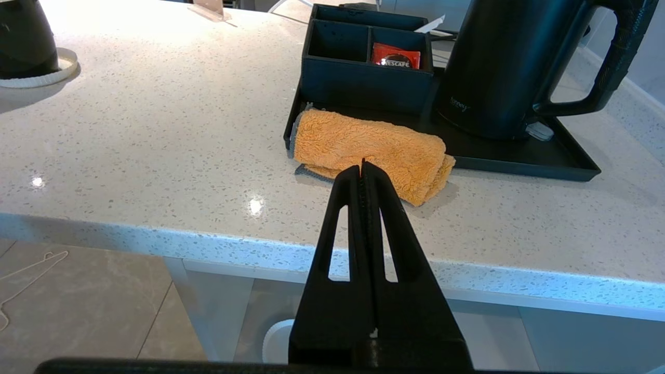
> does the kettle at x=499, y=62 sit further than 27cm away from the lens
yes
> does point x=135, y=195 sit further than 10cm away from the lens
yes
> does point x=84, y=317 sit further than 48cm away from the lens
yes
